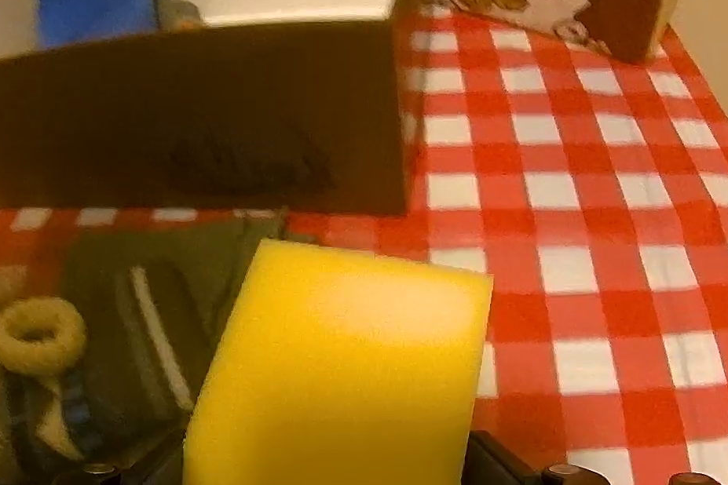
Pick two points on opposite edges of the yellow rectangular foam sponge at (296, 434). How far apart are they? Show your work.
True size ≈ 6.0 cm
Opposite edges: (192, 416), (461, 464)
Size in pixels = √((461 − 192)² + (464 − 416)²) = 273 px
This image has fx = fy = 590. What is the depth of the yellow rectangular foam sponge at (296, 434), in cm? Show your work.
Distance = focal length × true size / size in pixels = 590 × 6.0 / 273 = 13.0 cm
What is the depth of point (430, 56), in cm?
39.6
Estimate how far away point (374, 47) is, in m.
0.225
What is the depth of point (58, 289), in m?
0.308
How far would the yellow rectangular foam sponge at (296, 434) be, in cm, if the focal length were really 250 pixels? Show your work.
Distance = focal length × true size / size in pixels = 250 × 6.0 / 273 = 5.5 cm
